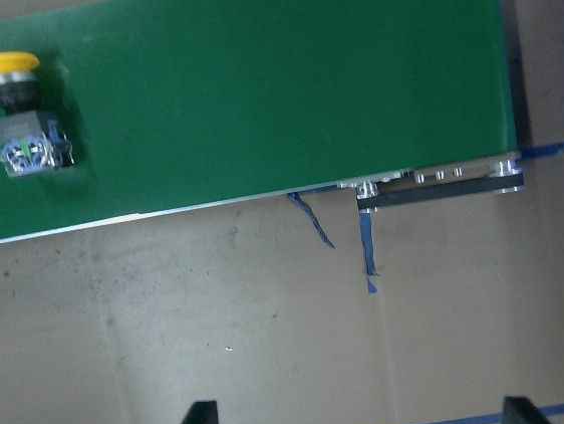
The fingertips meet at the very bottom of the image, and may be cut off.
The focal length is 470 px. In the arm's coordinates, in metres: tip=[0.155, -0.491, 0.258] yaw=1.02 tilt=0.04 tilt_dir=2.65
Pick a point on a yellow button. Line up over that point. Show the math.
Yellow button: at (12, 60)
Spot straight below the gripper: (338, 283)
Gap right in the image: about -0.220 m
Gap up in the image: about 0.173 m
Image right, in the arm's axes = (cos(yaw), sin(yaw)) = (cos(1.02), sin(1.02)) = (0.523, 0.852)
Image up, in the arm's axes = (-sin(yaw), cos(yaw)) = (-0.852, 0.523)
Move = gap right * image right + gap up * image up = -0.220 * (0.523, 0.852) + 0.173 * (-0.852, 0.523) = (-0.262, -0.097) m
New position = tip + move = (0.155, -0.491) + (-0.262, -0.097) = (-0.107, -0.588) m
Distance to move = sqrt((-0.262)^2 + (-0.097)^2) = 0.279 m
Lined up before the move (within 0.02 m)? 0.279 >= 0.02, so no
